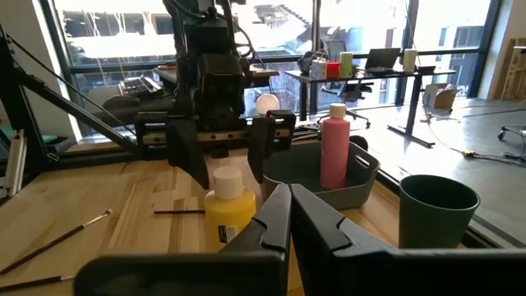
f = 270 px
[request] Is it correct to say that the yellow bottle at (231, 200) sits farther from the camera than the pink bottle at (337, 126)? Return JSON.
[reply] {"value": "no"}
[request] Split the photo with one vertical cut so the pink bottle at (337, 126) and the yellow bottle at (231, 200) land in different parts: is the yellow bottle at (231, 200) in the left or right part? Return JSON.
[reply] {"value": "left"}
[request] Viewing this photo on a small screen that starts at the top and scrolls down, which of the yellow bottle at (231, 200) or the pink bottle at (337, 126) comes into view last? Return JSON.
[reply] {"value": "the yellow bottle"}
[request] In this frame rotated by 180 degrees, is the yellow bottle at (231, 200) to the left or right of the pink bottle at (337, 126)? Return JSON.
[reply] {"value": "right"}
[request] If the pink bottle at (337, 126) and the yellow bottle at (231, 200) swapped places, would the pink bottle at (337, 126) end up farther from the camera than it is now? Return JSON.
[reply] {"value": "no"}
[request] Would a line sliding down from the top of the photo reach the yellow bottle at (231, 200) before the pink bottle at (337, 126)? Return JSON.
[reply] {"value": "no"}
